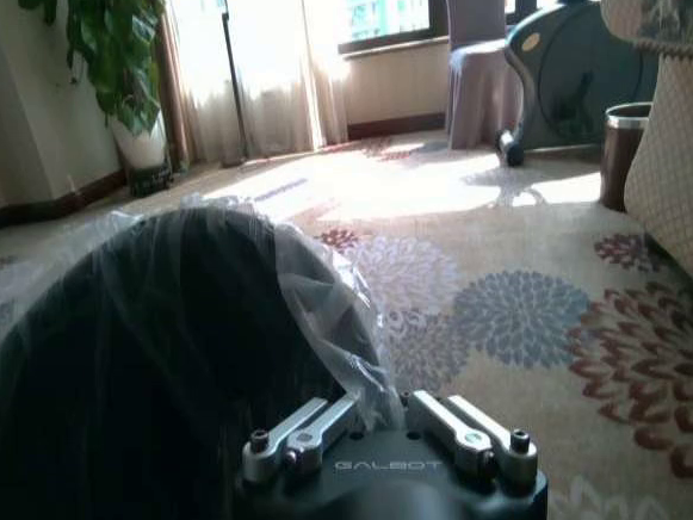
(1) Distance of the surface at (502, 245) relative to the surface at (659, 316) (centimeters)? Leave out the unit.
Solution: 48.2
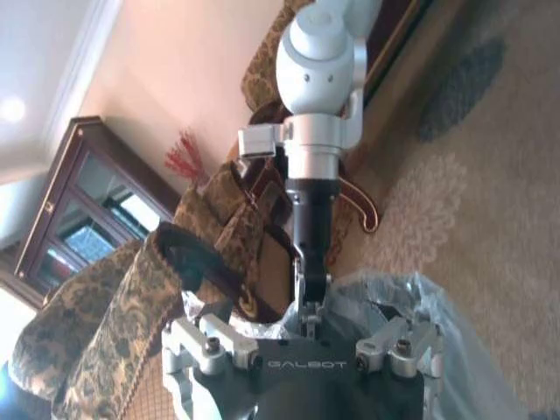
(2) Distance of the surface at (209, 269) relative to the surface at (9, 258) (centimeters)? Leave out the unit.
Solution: 353.7
